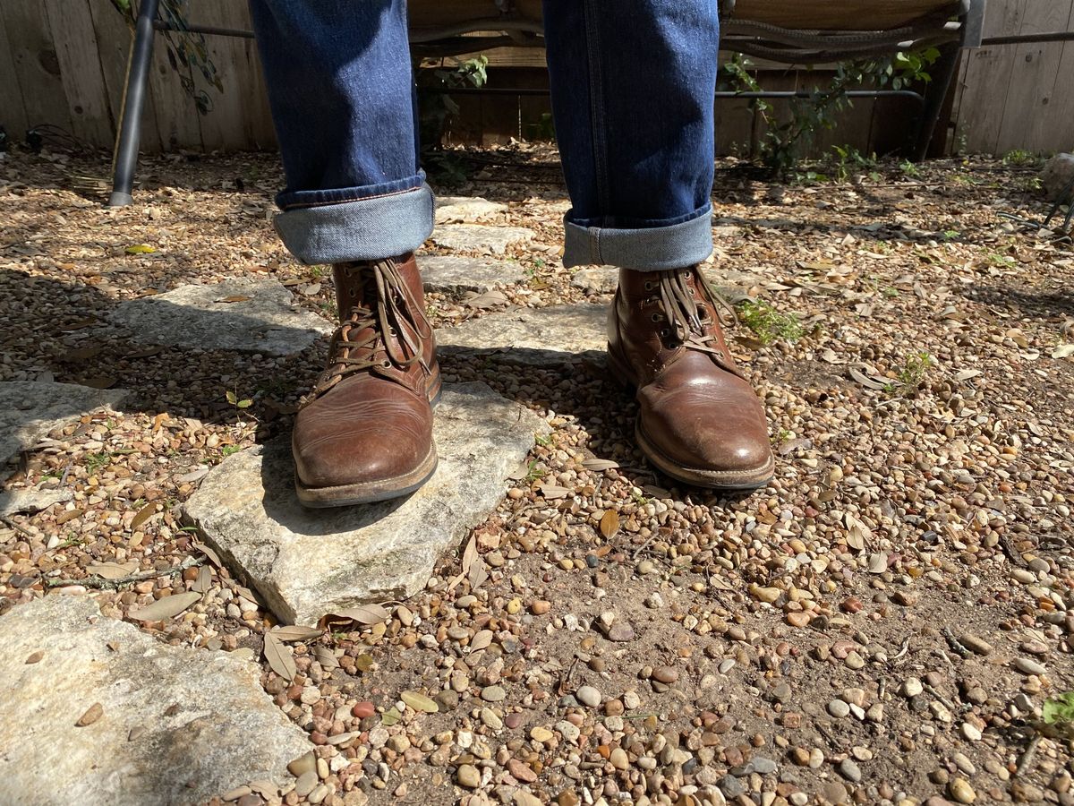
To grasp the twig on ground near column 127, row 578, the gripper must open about 0.006 m.
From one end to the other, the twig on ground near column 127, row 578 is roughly 0.119 m.
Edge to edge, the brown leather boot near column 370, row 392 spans 0.100 m.
